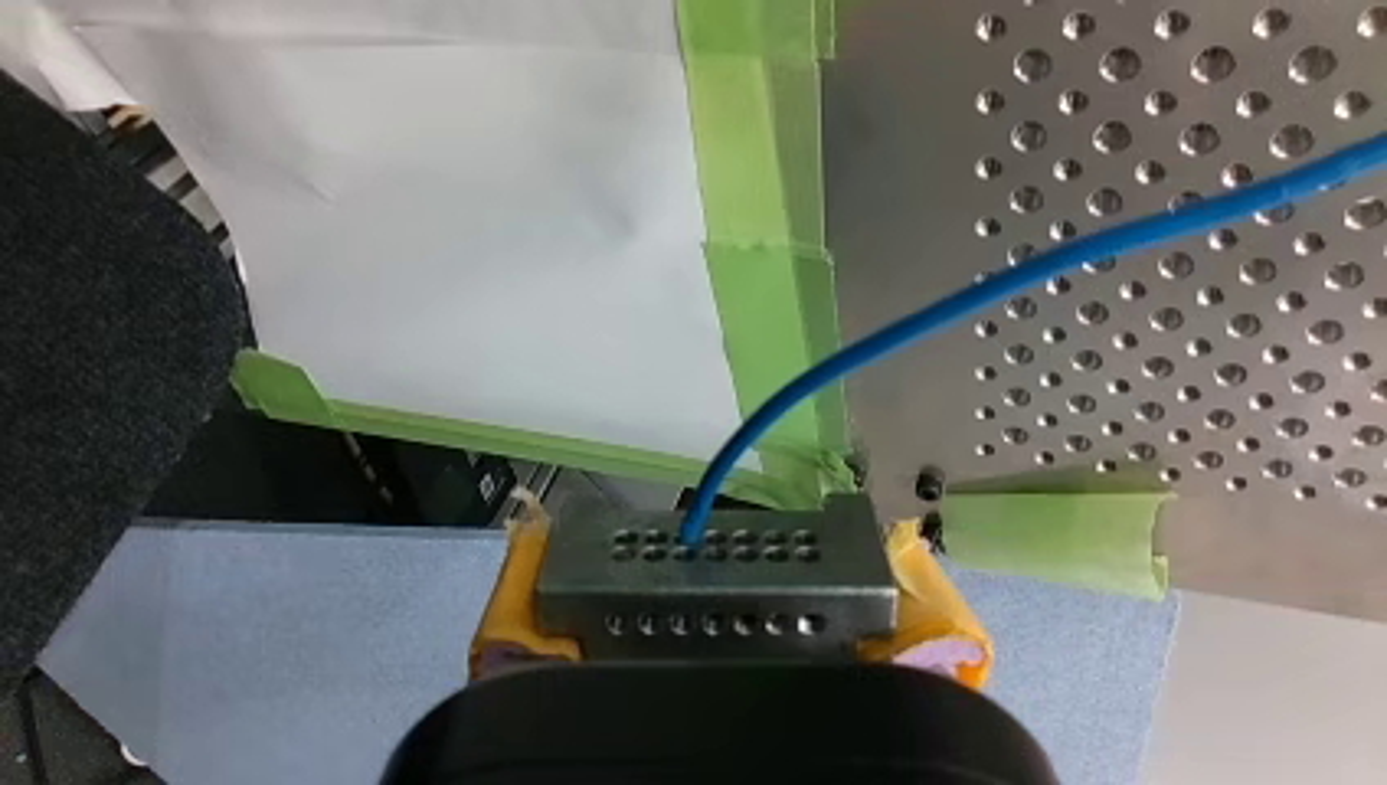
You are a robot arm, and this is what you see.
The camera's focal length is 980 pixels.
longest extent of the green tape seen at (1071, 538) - 7.5 centimetres
